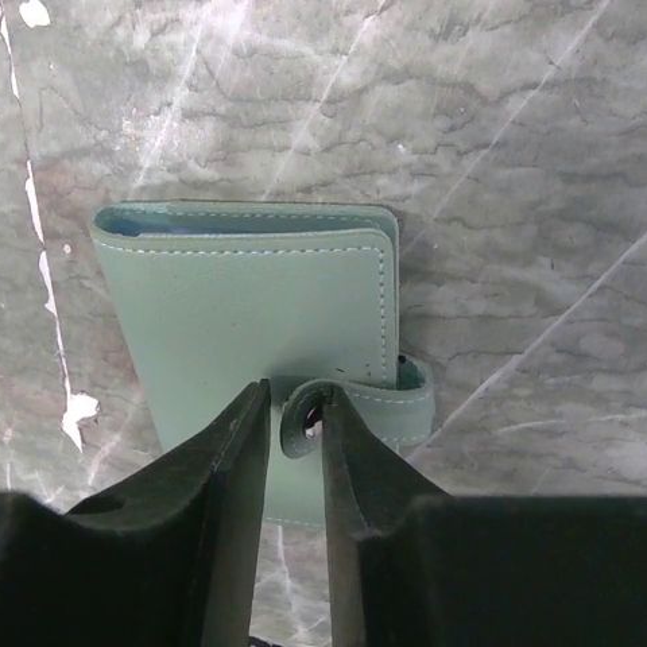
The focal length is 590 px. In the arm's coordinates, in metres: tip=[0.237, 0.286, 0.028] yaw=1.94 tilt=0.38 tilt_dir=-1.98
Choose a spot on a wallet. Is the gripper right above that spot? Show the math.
Wallet: at (252, 283)
Spot straight below the gripper: (294, 394)
Error right in the image ≈ -0.010 m
Error up in the image ≈ 0.030 m
Image right, in the arm's axes = (cos(yaw), sin(yaw)) = (cos(1.94), sin(1.94)) = (-0.361, 0.933)
Image up, in the arm's axes = (-sin(yaw), cos(yaw)) = (-0.933, -0.361)
Move = error right * image right + error up * image up = -0.010 * (-0.361, 0.933) + 0.030 * (-0.933, -0.361) = (-0.024, -0.020) m
Target = tip + move = (0.237, 0.286) + (-0.024, -0.020) = (0.213, 0.266) m
Length of the move = sqrt((-0.024)^2 + (-0.020)^2) = 0.031 m
Lined up (within 0.02 m)? 0.031 >= 0.02, so no
